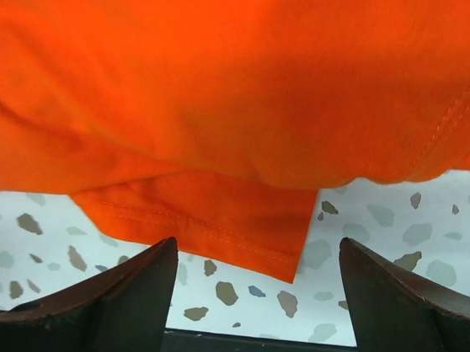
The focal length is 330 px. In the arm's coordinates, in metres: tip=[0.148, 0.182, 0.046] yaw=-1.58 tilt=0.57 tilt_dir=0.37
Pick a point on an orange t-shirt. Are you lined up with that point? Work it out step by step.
Orange t-shirt: pixel (195, 121)
Spot straight below the gripper: (275, 215)
Offset right in the image: about -0.029 m
Offset up in the image: about 0.054 m
Image right, in the arm's axes = (cos(yaw), sin(yaw)) = (cos(-1.58), sin(-1.58)) = (-0.009, -1.000)
Image up, in the arm's axes = (-sin(yaw), cos(yaw)) = (1.000, -0.009)
Move = offset right * image right + offset up * image up = -0.029 * (-0.009, -1.000) + 0.054 * (1.000, -0.009) = (0.054, 0.029) m
Target = tip + move = (0.148, 0.182) + (0.054, 0.029) = (0.202, 0.211) m
Length of the move = sqrt(0.054^2 + 0.029^2) = 0.061 m
Lined up (within 0.02 m)? 0.061 >= 0.02, so no
